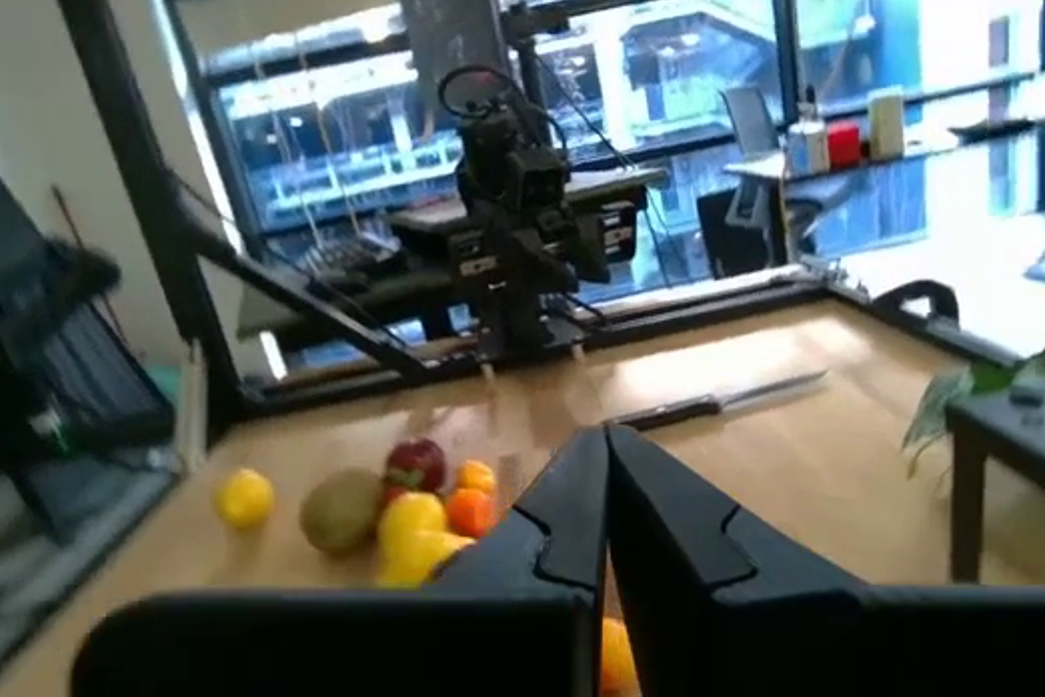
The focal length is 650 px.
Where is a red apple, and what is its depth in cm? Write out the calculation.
Position in the image: (415, 457)
Opposite edges: (386, 460), (446, 467)
Apparent size = √((446 − 386)² + (467 − 460)²) = 60 px
Actual size ≈ 4.6 cm
Depth = focal length × actual size ÷ apparent size = 650 × 4.6 ÷ 60 = 49.8 cm
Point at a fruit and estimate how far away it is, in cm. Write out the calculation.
Position in the image: (341, 505)
Opposite edges: (341, 471), (341, 553)
Apparent size = 553 − 471 = 82 px
Actual size ≈ 5.9 cm
Depth = focal length × actual size ÷ apparent size = 650 × 5.9 ÷ 82 = 46.8 cm
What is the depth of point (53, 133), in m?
3.153
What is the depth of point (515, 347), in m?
0.757
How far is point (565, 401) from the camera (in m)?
0.643
